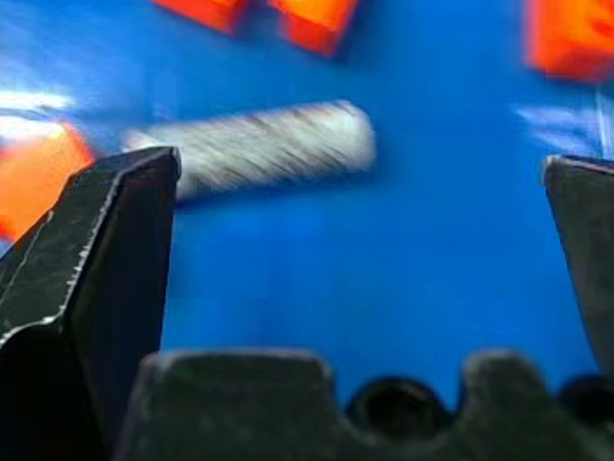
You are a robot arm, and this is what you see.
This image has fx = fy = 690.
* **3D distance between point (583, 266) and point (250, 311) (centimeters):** 7
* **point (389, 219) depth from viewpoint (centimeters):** 14
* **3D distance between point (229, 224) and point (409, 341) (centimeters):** 4
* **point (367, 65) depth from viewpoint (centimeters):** 15
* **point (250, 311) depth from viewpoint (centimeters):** 14
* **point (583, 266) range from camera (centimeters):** 9
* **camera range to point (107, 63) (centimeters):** 14
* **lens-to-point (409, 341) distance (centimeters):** 14
